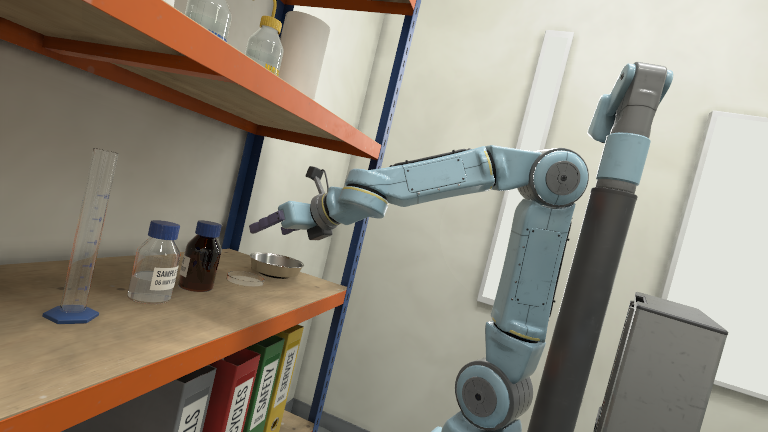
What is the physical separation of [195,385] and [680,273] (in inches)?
68.43

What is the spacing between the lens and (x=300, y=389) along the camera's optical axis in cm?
207.7

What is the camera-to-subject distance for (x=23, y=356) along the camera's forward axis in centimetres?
45.4

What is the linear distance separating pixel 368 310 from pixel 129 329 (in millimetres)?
1462

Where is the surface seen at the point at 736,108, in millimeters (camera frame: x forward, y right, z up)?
(1540, 1392, 424)

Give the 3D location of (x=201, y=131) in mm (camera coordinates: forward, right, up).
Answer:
(1076, -504, 233)

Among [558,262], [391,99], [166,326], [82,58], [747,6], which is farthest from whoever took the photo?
[747,6]

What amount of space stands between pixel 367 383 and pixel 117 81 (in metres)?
1.68

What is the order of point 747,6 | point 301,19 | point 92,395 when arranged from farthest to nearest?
point 747,6, point 301,19, point 92,395

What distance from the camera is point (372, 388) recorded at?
1.96 m

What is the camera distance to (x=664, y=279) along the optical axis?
1581mm

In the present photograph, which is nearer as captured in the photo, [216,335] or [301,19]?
[216,335]

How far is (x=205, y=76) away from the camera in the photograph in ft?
1.95

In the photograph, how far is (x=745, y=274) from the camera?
1.49m

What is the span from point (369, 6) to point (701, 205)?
146.5cm

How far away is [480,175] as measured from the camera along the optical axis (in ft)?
2.16

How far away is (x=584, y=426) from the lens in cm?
166.6

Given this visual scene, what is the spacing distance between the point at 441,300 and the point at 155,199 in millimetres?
1303

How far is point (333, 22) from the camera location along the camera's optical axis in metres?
1.57

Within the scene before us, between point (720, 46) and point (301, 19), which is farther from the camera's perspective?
point (720, 46)

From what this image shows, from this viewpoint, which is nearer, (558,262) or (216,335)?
(216,335)

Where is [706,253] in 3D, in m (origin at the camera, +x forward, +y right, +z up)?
(1.524, 1.260, -0.147)

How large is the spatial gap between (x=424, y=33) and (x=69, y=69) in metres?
1.56
